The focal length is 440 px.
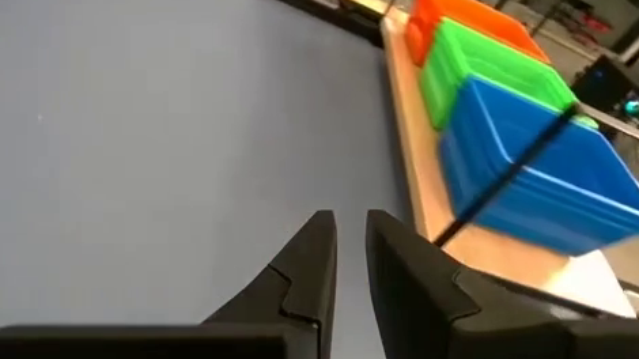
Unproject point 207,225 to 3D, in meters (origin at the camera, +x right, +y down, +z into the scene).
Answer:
(-0.074, 0.030, 0.296)

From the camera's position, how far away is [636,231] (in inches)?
13.07

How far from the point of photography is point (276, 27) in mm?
528

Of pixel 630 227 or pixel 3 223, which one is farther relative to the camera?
pixel 630 227

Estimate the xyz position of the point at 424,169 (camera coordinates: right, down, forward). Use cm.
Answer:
(8.8, -0.9, 37.2)

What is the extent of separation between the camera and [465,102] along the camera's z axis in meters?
0.363

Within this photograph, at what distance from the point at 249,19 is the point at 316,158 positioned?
0.731 feet

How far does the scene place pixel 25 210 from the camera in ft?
0.823

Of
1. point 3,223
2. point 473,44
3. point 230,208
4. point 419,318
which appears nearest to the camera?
point 419,318

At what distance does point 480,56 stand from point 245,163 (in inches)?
11.34

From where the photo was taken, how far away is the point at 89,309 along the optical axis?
9.08 inches

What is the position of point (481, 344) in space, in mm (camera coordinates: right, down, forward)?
(19, 20, 54)

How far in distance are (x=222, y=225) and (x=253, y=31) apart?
27.9 centimetres

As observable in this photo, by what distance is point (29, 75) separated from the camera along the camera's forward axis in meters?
0.318

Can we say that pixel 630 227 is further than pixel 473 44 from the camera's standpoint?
No

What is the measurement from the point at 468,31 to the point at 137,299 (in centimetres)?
39.5

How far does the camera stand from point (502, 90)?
1.220 ft

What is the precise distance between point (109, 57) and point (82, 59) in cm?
2.2

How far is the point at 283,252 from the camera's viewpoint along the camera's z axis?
8.3 centimetres

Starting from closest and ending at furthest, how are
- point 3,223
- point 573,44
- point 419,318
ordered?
point 419,318, point 3,223, point 573,44

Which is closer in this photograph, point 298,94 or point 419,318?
point 419,318

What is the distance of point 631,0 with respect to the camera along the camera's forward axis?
144.65 inches

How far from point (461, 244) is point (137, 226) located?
0.222 metres
